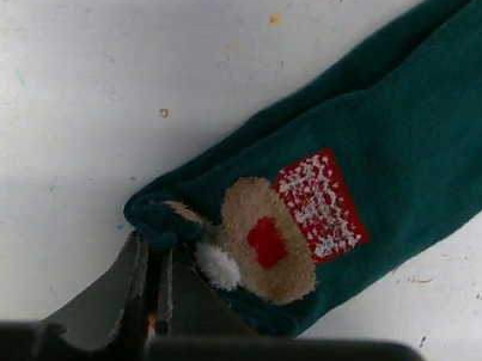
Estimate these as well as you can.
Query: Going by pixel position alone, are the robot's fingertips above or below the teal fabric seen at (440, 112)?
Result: below
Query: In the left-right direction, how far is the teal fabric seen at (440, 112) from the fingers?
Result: right by 3.8 in
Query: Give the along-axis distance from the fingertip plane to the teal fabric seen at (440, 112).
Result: approximately 1.7 in
